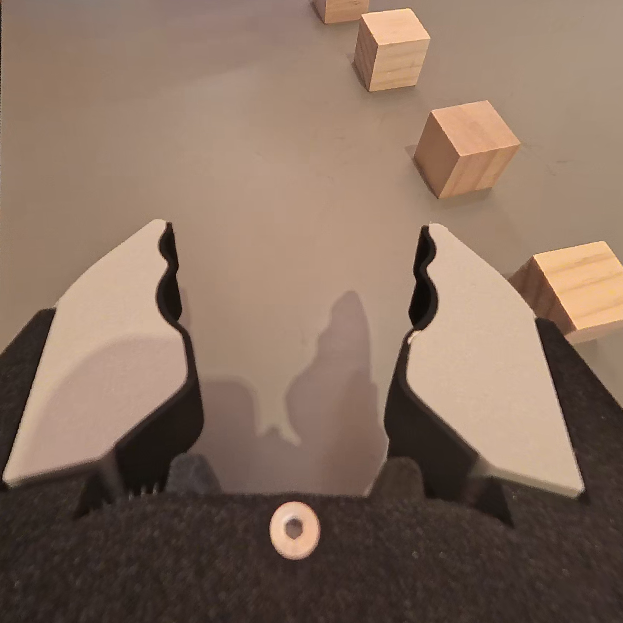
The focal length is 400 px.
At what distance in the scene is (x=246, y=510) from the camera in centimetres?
5.5

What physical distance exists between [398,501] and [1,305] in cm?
23.7

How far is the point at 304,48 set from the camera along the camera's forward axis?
0.302 metres

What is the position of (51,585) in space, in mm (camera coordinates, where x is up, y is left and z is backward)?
(-29, 29, -48)

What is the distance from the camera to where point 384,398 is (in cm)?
20.5

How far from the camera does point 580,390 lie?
0.253 ft

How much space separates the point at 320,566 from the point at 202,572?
0.044 feet

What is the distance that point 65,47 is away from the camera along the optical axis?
0.950ft

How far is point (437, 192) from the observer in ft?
0.817

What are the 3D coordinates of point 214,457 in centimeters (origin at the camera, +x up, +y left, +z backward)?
(-6.3, 4.4, -19.1)

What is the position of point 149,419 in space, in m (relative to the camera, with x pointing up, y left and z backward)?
(-0.017, 0.027, -0.068)

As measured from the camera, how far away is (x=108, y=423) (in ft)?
0.220

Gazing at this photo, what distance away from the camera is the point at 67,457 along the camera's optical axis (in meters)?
0.063

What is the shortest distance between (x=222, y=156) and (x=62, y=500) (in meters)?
0.238

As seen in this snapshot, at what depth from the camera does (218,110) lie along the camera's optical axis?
0.272 m
